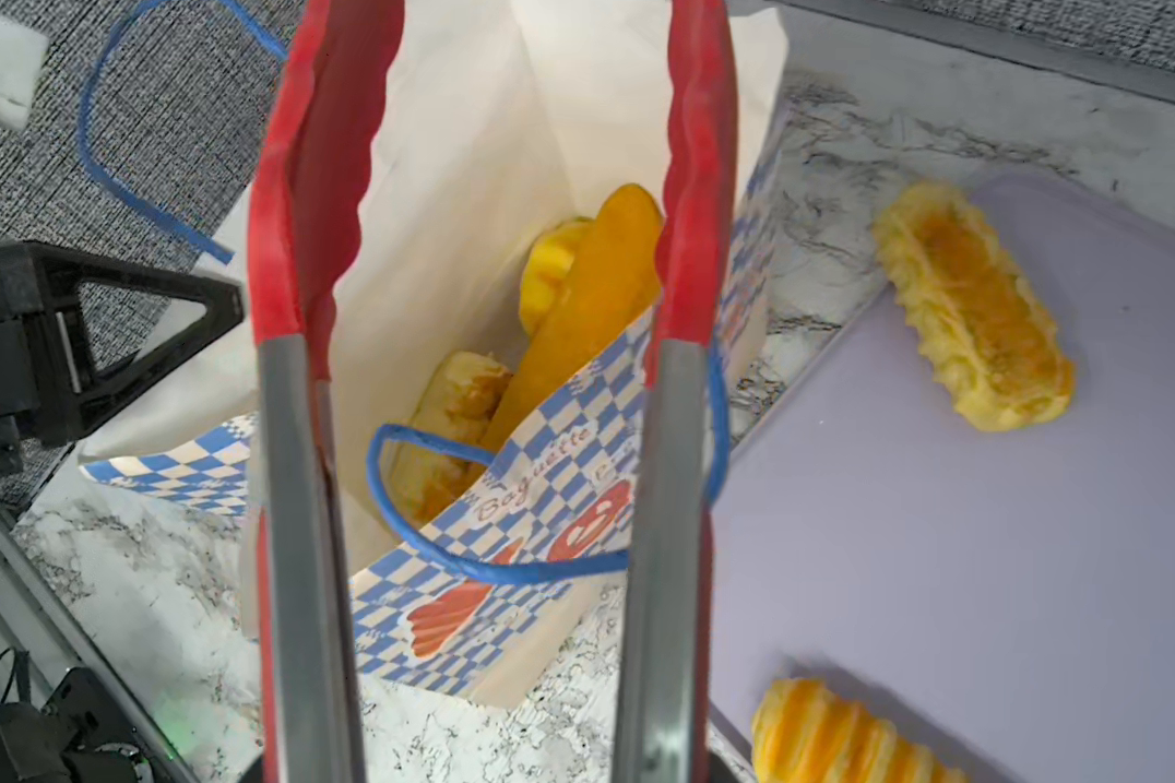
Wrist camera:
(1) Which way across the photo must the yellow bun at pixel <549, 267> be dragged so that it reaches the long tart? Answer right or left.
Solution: right
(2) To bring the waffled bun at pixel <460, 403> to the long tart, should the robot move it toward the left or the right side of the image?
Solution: right
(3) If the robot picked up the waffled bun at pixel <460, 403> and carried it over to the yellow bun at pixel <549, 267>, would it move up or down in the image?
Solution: up
